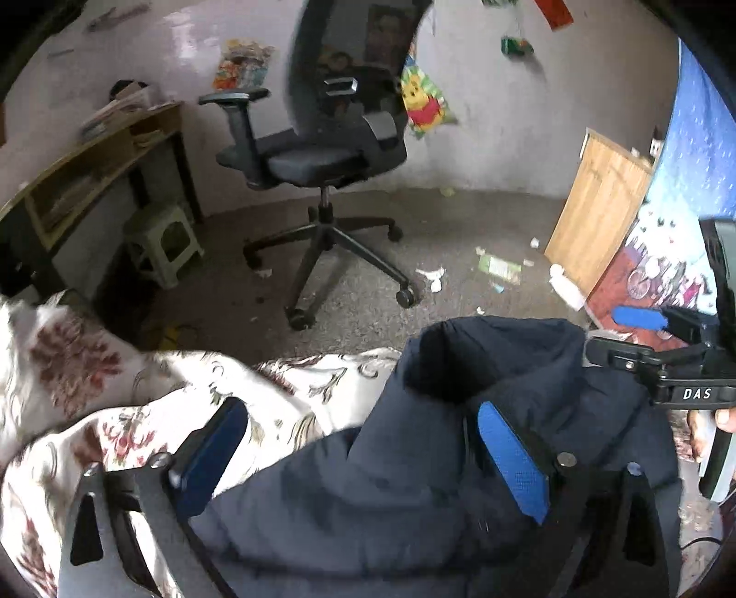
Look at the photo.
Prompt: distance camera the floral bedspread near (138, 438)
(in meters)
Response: 0.218 m

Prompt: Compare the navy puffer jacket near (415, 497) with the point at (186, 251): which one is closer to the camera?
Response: the navy puffer jacket near (415, 497)

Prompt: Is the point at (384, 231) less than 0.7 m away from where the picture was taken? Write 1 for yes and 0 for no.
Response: 0

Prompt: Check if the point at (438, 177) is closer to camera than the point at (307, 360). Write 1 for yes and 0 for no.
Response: 0

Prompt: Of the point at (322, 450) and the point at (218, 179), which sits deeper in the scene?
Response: the point at (218, 179)

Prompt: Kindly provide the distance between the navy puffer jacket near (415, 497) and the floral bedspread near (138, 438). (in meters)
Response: 0.292 m

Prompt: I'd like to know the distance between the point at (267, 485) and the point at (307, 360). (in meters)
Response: 0.189 m

